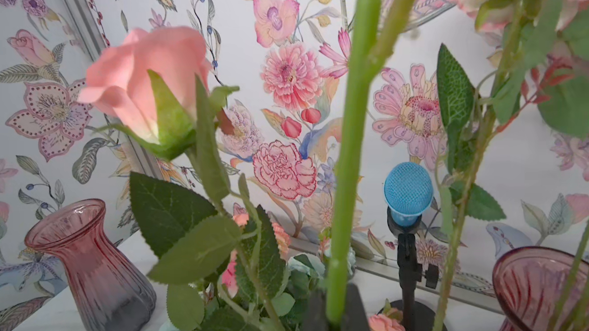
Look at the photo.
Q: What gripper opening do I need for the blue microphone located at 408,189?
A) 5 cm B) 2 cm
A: A
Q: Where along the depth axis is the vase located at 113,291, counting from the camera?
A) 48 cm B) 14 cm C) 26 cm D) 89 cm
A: A
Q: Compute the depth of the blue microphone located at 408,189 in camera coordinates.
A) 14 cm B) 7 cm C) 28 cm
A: C
